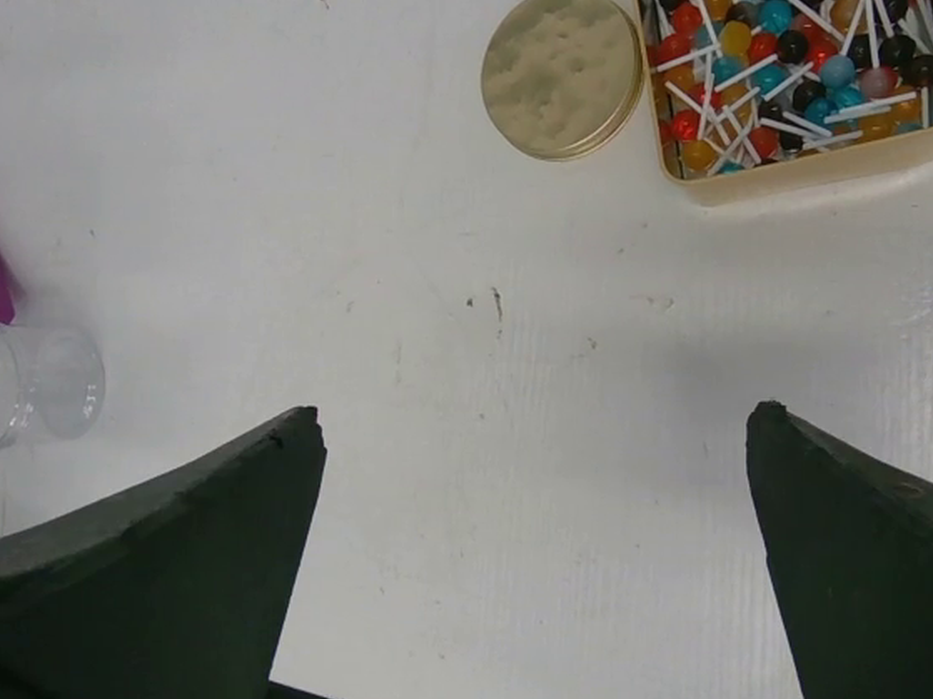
What's the range from the camera to the gold lid, in m? Answer in a sentence.
The range from the camera to the gold lid is 0.350 m.

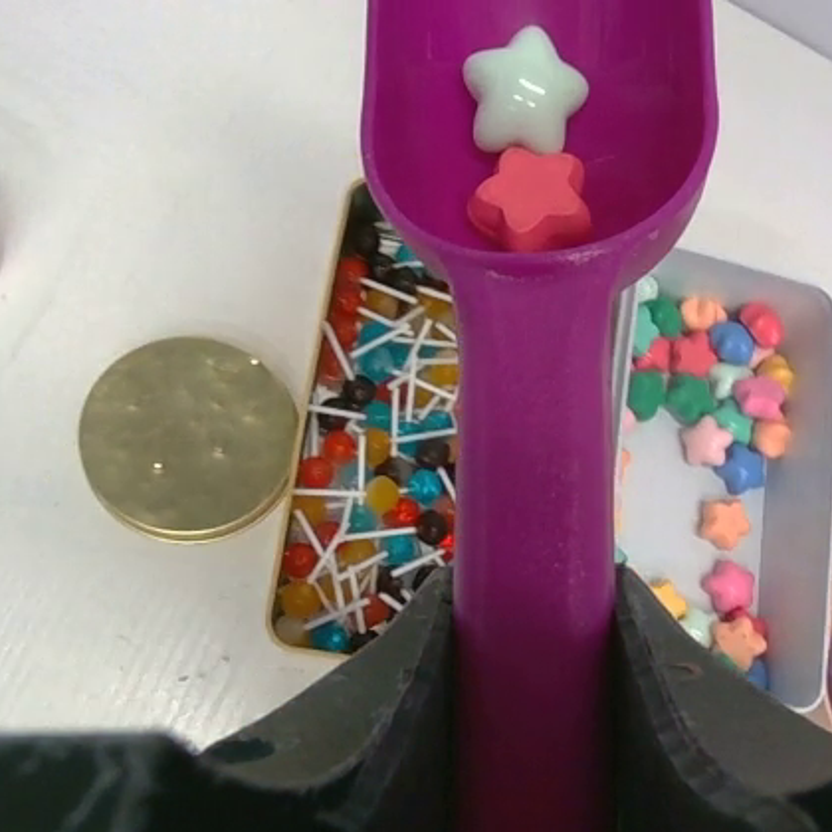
What's the range from the camera to the round gold lid, in m? Answer in a sentence.
The range from the camera to the round gold lid is 0.339 m.

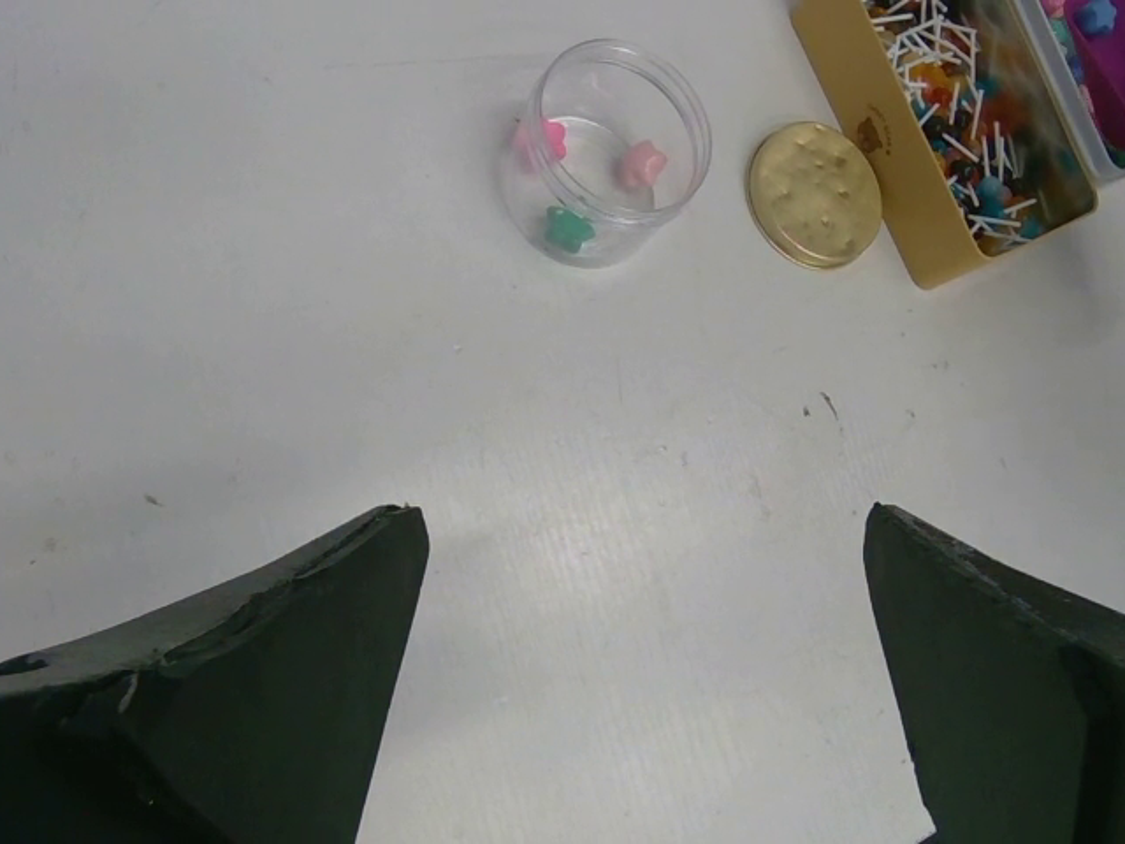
What's the range from the camera to the gold lid, in m? Answer in a sentence.
The range from the camera to the gold lid is 0.422 m.

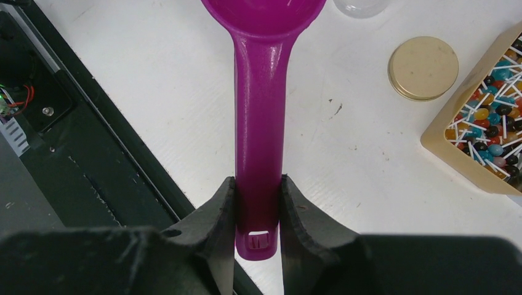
What's the range from the camera to the gold lid, in m? Answer in a sentence.
The range from the camera to the gold lid is 0.336 m.

